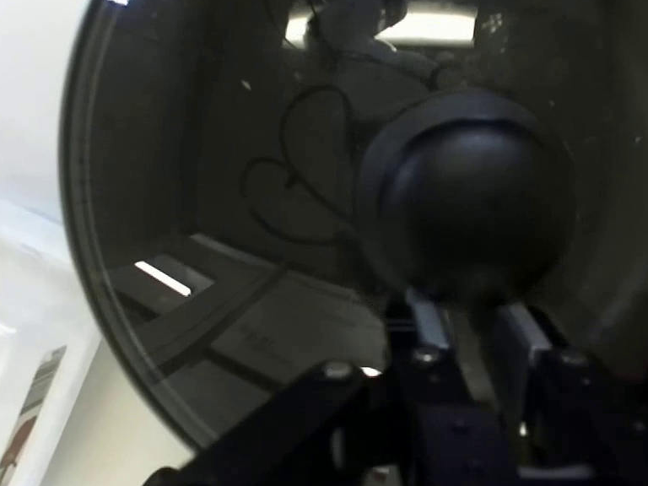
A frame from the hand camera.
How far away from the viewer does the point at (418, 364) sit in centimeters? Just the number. 12.3
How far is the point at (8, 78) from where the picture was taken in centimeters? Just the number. 32.0
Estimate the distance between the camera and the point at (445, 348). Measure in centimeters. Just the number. 13.2
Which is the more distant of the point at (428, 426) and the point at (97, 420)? point at (97, 420)
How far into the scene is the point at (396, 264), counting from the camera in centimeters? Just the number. 15.3
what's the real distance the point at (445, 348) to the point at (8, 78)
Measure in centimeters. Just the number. 28.4
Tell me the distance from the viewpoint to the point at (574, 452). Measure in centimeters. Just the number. 10.0
